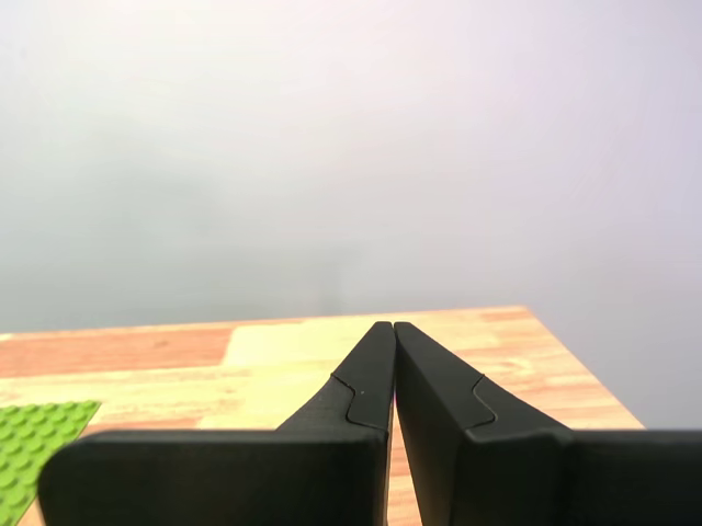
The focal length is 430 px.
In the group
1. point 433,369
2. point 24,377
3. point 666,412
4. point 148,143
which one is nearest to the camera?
point 433,369

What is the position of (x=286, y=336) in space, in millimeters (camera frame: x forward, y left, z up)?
(488, 81, -83)

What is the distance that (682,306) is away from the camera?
3.858 ft

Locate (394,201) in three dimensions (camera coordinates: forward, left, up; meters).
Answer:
(1.022, -0.085, 0.146)

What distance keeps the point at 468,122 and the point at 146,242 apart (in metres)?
0.791

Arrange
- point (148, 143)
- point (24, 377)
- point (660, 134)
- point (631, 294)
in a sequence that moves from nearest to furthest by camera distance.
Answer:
point (24, 377) < point (148, 143) < point (660, 134) < point (631, 294)

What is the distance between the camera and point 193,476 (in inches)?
1.38

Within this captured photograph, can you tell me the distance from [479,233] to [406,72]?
0.415 m

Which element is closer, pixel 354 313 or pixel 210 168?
pixel 210 168

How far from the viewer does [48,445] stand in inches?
13.34

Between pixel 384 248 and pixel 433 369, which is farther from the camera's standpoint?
pixel 384 248

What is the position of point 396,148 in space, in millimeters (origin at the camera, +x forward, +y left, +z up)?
(977, -86, 259)

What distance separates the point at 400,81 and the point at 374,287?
19.18 inches

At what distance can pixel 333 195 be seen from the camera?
100.5 centimetres

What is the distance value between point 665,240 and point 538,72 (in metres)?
0.560

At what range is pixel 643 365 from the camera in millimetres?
1239

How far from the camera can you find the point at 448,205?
103.5 cm

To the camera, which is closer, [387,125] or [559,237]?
[387,125]

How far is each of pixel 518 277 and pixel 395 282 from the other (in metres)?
0.320

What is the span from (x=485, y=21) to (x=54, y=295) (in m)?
1.159

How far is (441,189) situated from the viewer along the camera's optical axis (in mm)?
1019

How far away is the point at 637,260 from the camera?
111.7 centimetres

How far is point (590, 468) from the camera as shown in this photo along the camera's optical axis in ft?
0.117
